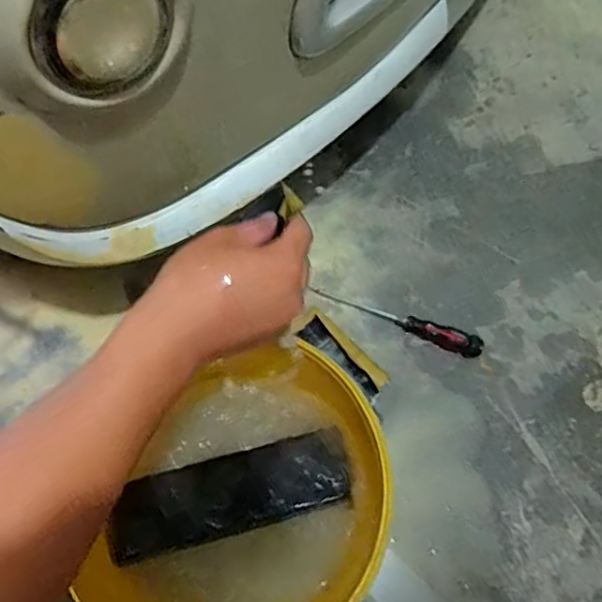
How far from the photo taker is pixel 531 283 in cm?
75.8

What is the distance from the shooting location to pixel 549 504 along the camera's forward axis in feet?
2.15

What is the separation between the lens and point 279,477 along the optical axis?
0.52 meters

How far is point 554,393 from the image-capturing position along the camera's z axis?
0.70 metres

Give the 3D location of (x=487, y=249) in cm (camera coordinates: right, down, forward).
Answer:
(25.8, -7.1, 77.5)

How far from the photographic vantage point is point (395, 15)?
1.790 feet

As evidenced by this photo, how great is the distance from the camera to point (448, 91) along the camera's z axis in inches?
34.35

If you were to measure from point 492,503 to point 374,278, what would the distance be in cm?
31.5

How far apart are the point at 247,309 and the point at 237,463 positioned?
21.9 cm

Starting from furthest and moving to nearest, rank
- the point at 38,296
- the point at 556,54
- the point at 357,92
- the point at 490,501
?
the point at 556,54
the point at 38,296
the point at 490,501
the point at 357,92

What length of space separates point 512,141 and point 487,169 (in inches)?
2.47

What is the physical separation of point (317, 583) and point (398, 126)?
2.096ft

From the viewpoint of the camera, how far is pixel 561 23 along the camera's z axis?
92.0cm

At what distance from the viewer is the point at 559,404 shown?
69.6cm

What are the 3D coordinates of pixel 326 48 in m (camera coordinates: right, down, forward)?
(0.022, -0.219, 0.485)

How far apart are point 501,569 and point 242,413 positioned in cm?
34.9

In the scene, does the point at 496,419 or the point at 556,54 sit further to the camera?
the point at 556,54

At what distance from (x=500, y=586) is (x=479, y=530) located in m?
0.06

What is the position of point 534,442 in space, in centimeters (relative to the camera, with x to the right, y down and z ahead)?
(28.4, 17.2, 68.4)

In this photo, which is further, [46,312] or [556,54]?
[556,54]

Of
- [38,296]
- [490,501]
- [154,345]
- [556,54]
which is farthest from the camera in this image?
[556,54]

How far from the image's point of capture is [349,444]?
52.8 cm
